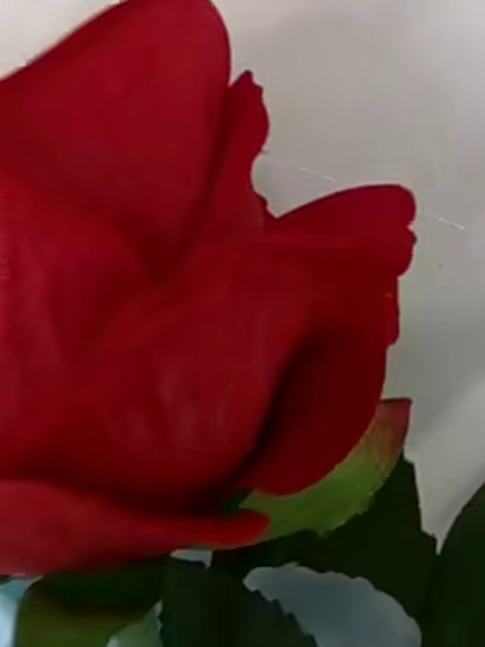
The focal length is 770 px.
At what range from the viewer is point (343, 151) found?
0.13m

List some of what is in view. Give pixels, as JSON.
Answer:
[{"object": "rose", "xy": [65, 294]}]

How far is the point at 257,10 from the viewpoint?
4.65 inches

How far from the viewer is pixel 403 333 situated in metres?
0.14

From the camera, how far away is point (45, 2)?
0.397ft

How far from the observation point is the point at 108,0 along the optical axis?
4.71 inches

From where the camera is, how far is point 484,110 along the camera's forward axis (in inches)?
4.77

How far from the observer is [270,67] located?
122 mm

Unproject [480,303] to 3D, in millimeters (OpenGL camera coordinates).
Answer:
(40, 4, -135)

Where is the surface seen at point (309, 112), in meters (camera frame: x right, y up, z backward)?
(0.011, 0.035, -0.124)

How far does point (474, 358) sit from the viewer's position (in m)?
0.14
